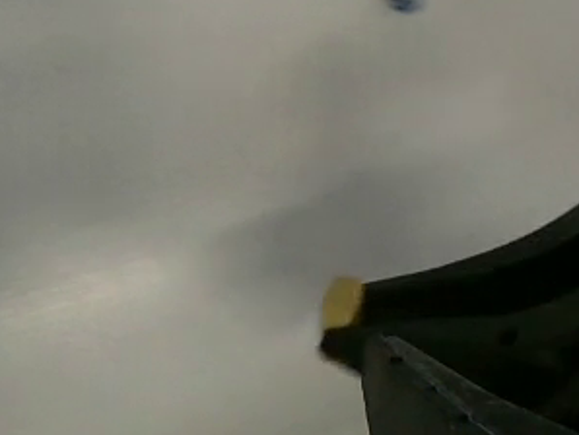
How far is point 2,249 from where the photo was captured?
325mm

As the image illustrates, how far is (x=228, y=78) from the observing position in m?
0.39

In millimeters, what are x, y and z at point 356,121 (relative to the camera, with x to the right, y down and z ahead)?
(38, -56, 458)

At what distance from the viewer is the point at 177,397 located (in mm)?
411

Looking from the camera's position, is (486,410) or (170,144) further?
(170,144)

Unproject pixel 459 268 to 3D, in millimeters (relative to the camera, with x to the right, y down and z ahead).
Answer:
(65, 20, 310)

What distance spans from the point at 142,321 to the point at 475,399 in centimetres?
29.5

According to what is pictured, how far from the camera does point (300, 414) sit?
18.99 inches

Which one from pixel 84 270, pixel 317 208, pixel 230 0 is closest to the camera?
pixel 84 270

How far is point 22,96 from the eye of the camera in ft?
1.04

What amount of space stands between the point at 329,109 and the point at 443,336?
0.19 meters

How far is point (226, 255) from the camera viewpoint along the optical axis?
413 mm

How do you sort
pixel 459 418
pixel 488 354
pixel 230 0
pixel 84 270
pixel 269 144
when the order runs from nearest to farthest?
pixel 459 418 → pixel 488 354 → pixel 84 270 → pixel 230 0 → pixel 269 144

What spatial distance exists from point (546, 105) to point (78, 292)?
386mm

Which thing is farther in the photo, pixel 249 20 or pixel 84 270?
pixel 249 20

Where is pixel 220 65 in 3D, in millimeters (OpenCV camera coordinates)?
(-35, -76, 384)

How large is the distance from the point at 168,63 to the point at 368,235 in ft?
0.60

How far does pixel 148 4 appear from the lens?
0.35 m

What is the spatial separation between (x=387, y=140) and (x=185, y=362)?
0.603 ft

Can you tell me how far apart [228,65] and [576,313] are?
0.21 metres

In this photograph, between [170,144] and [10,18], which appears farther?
[170,144]

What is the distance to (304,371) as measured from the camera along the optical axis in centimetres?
47.5

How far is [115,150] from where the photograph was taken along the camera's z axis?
35.4 cm
